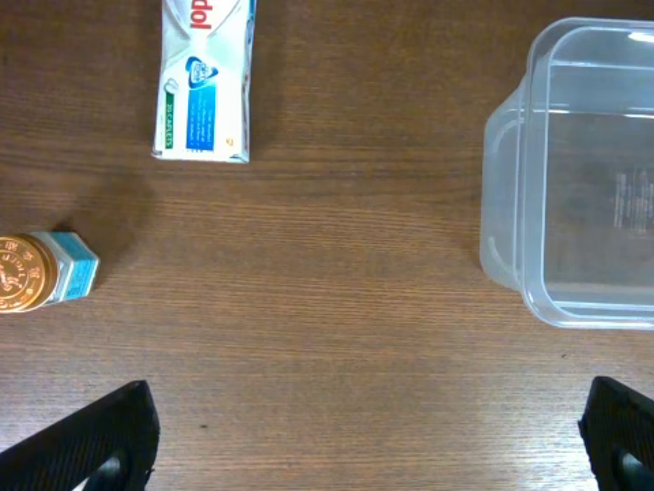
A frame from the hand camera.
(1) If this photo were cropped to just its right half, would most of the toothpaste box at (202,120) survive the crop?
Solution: no
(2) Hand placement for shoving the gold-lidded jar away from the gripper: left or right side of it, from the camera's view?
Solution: right
